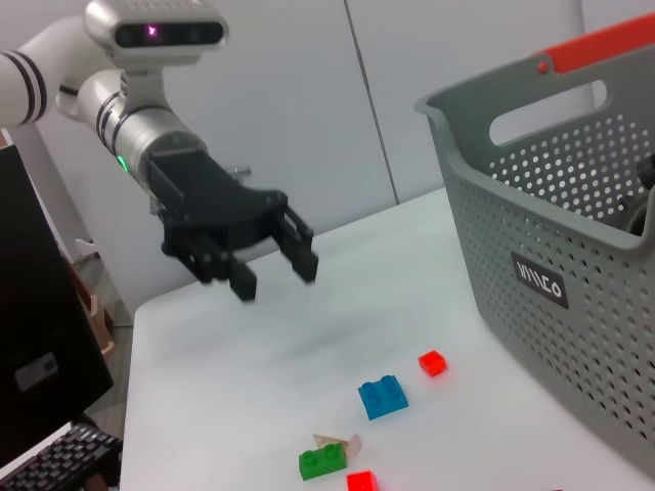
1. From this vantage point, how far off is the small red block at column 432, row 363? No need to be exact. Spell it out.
Forty-nine centimetres.
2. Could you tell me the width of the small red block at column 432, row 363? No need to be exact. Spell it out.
Two centimetres.
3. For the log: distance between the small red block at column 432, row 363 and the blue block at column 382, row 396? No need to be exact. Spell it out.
Five centimetres.
